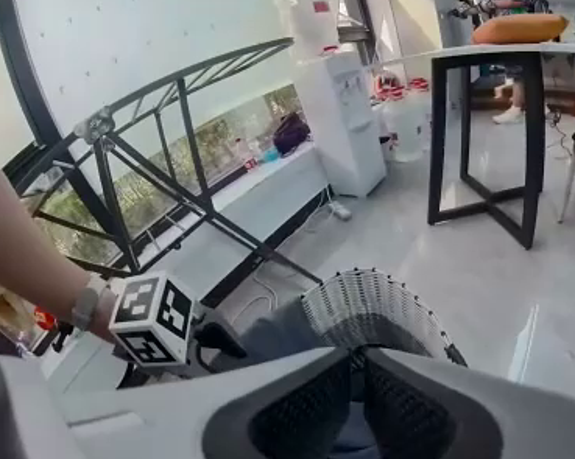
Given pixel column 181, row 86 and pixel column 211, row 145, return the one closer to the camera.

pixel column 181, row 86

Given pixel column 295, row 117 and pixel column 522, row 56, return the one closer to the camera.

pixel column 522, row 56

Given pixel column 469, row 190 and pixel column 469, row 350, return the one closer to the camera.

pixel column 469, row 350

Compute the depth of pixel column 560, row 192 in camera coordinates. I need it in inches. Number only.

26.5

